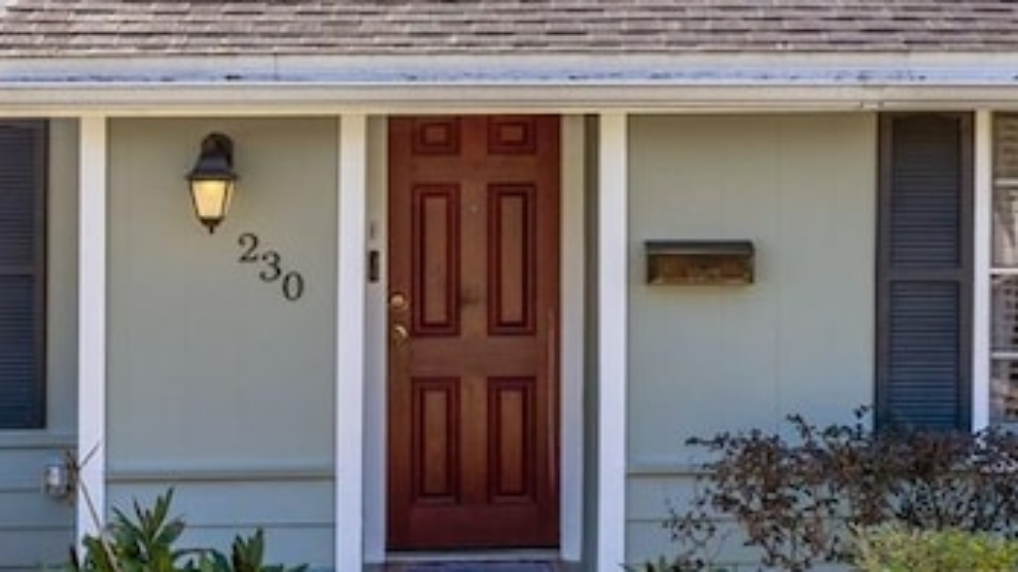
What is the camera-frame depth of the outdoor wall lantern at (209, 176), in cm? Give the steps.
Opposite edges: (206, 135), (217, 229)
Actual span across the view ≈ 40.0 cm
Span in pixels = √((217 − 206)² + (229 − 135)²) = 95 px
Focal length ≈ 1500 px
Depth = focal length × actual span / span in pixels = 1500 × 40.0 / 95 = 631.6 cm
